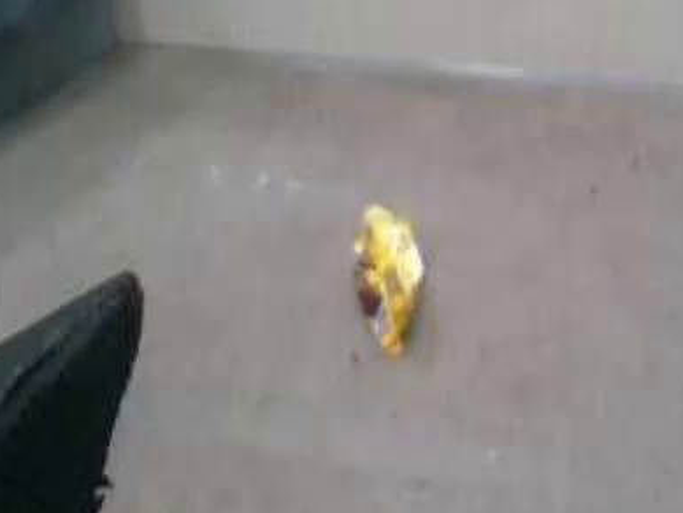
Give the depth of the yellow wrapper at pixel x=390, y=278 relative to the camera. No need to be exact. Relative to the camera, the yellow wrapper at pixel x=390, y=278 sits at a depth of 93 centimeters.
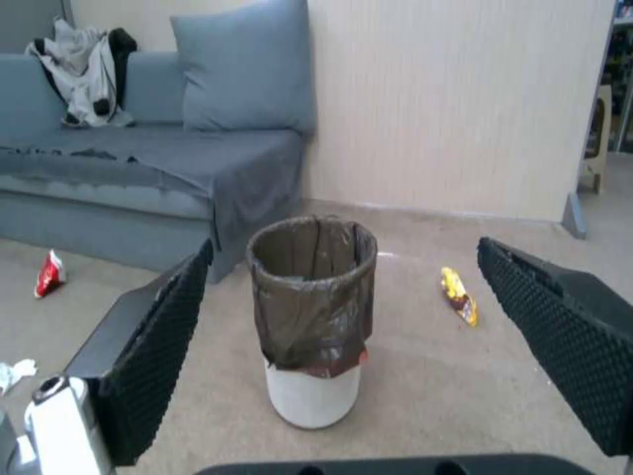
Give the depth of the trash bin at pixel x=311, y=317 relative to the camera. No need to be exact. Relative to the camera, the trash bin at pixel x=311, y=317 sits at a depth of 53 centimeters.
